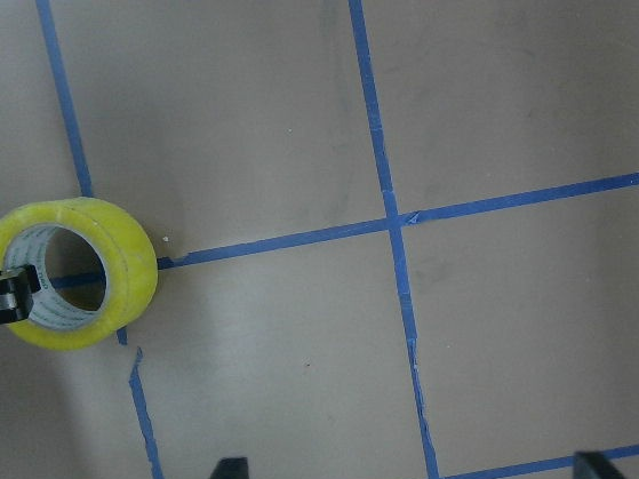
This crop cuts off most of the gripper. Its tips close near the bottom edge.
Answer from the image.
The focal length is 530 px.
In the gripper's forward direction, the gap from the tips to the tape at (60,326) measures 25.2 cm.
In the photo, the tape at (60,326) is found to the left of the gripper.
